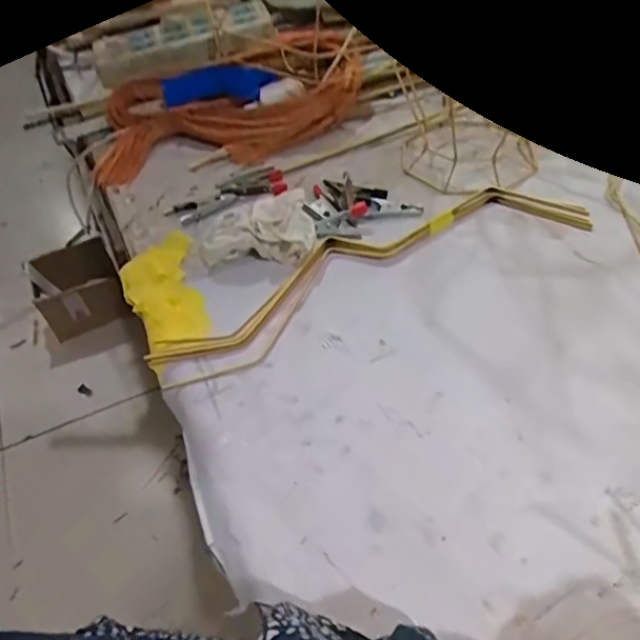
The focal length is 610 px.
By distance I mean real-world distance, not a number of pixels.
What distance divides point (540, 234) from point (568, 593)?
12.97 inches

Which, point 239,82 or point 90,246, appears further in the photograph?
point 90,246

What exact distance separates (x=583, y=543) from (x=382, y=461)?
133 millimetres

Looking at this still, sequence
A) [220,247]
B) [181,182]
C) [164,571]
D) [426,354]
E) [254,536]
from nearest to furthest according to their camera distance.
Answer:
[254,536] < [426,354] < [220,247] < [181,182] < [164,571]

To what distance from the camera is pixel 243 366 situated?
1.593 feet

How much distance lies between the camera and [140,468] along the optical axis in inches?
52.75

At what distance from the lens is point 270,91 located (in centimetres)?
73.4

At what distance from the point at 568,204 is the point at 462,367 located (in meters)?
0.233

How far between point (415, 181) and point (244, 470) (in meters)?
0.370

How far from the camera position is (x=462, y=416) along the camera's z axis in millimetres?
441

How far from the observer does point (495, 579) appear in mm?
361

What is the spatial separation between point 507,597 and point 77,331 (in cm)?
150.6

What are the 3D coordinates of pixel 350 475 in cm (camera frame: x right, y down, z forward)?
(2.0, 10.6, 41.8)

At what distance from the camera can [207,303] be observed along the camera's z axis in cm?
54.2

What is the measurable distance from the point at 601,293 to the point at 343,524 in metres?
0.296

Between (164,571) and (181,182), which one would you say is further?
(164,571)

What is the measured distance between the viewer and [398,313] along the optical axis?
1.703 feet

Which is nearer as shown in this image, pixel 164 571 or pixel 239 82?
pixel 239 82

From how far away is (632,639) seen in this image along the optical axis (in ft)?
1.094

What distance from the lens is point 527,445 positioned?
0.423 meters

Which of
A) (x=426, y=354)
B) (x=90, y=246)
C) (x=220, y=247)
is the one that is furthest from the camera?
(x=90, y=246)

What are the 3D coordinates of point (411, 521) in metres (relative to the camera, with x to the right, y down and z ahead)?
(0.058, 0.128, 0.388)

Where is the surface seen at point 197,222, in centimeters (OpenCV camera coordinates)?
(-12.5, -9.9, 62.5)
